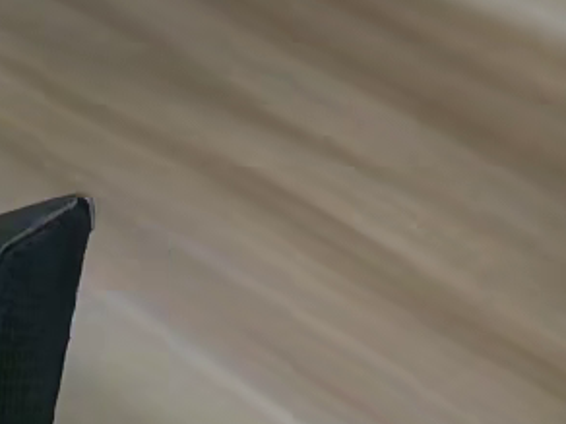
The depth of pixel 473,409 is 23 centimetres.
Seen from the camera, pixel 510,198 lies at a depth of 24 centimetres.
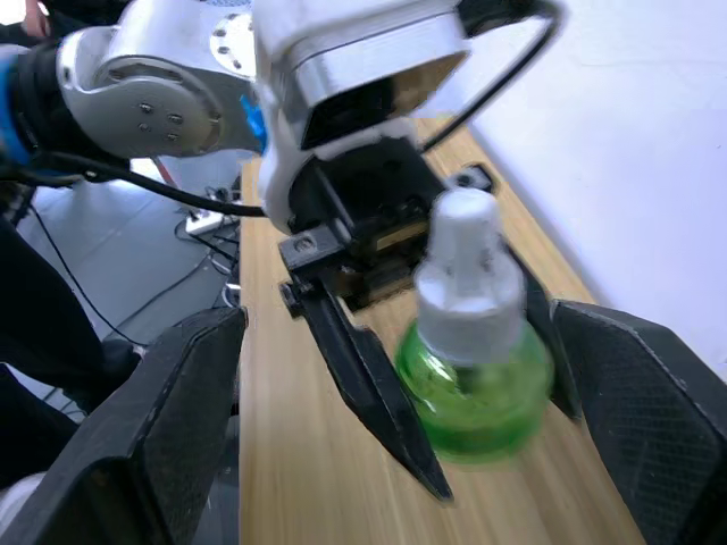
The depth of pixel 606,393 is 8 centimetres.
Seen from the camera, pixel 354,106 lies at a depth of 11 centimetres.
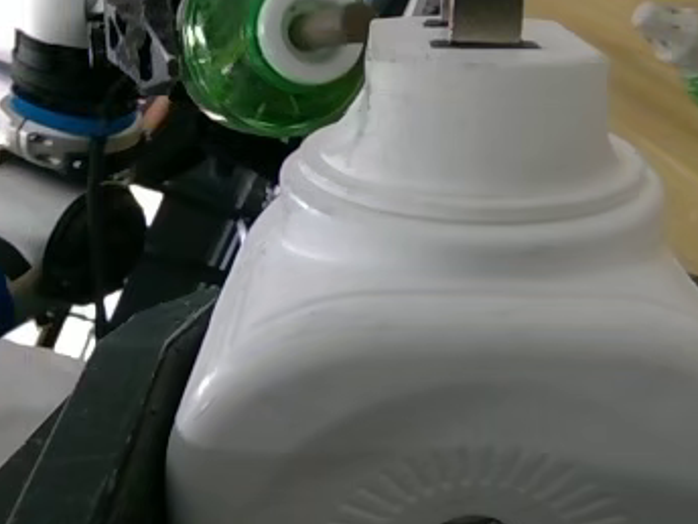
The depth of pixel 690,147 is 43 centimetres.
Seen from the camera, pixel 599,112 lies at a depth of 7 centimetres.
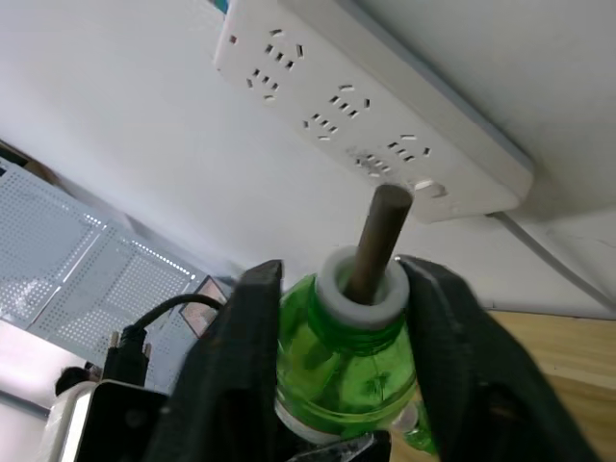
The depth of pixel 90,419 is 14 centimetres.
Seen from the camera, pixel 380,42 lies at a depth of 15 centimetres.
